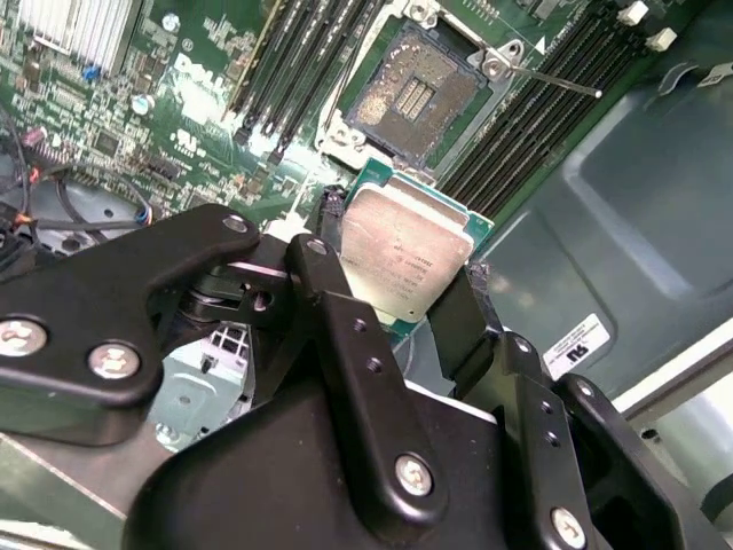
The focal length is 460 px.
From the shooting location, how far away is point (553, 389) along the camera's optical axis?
0.117 meters

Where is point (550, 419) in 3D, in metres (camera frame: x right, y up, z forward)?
(0.038, -0.030, 0.093)

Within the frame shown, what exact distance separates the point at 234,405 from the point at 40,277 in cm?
23.3

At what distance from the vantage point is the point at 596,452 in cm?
10.3

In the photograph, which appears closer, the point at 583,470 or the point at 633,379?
the point at 583,470

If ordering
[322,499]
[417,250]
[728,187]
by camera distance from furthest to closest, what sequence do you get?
[728,187], [417,250], [322,499]

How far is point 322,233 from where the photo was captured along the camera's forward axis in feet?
0.428

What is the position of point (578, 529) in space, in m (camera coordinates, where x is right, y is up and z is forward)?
(0.033, -0.039, 0.068)

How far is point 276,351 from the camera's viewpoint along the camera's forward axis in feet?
0.357

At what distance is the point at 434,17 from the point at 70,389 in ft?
0.725

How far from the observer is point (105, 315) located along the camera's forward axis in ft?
0.219

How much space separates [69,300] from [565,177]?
24.9cm

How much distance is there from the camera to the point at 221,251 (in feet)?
0.318

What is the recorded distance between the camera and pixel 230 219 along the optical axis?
0.108m

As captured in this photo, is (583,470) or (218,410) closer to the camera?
(583,470)

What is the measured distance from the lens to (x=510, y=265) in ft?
0.850

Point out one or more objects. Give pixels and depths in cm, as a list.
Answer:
- cpu [403, 243]: 14.3 cm

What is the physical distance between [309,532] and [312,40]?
22.2 cm
